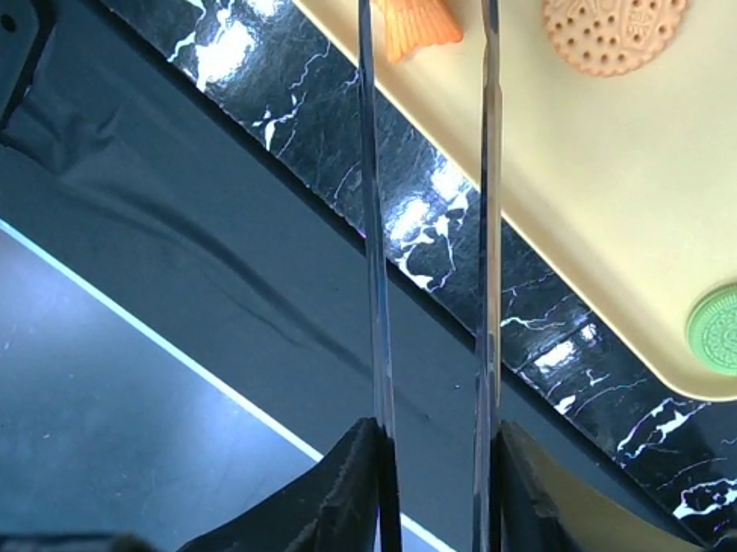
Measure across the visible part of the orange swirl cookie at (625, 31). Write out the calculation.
Real size ≈ 4.3 cm
Edge pixels: (547, 31), (675, 31)
Size in pixels = 675 - 547 = 128 px
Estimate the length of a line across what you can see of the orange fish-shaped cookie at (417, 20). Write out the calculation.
Real size ≈ 2.4 cm
Edge pixels: (384, 24), (452, 17)
Size in pixels = sqrt((452 - 384)^2 + (24 - 17)^2) = 68 px
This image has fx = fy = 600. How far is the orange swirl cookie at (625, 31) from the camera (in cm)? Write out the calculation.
Depth = focal length * real size / size in pixels = 600 * 4.3 / 128 = 20.2 cm
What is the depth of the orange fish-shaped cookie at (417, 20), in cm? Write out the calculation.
Depth = focal length * real size / size in pixels = 600 * 2.4 / 68 = 21.2 cm
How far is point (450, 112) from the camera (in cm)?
23.3
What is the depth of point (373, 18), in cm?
21.6
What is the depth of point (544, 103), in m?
0.23
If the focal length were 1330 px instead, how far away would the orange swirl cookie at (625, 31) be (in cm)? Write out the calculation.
Depth = focal length * real size / size in pixels = 1330 * 4.3 / 128 = 44.7 cm
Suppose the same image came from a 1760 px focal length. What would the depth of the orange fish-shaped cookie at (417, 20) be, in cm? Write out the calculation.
Depth = focal length * real size / size in pixels = 1760 * 2.4 / 68 = 62.1 cm
